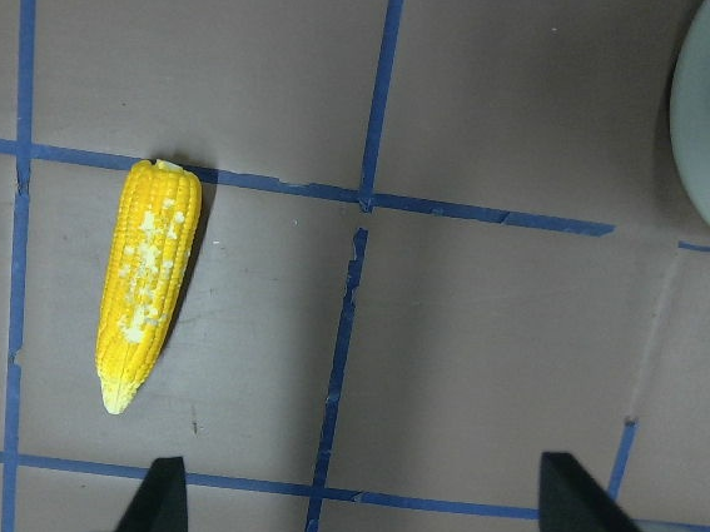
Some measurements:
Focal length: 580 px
Q: tell me up or down in the wrist image to point at the corn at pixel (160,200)
A: Up.
Q: Looking at the image, how far left or right of the fingertips is the corn?
A: 10.8 centimetres to the left.
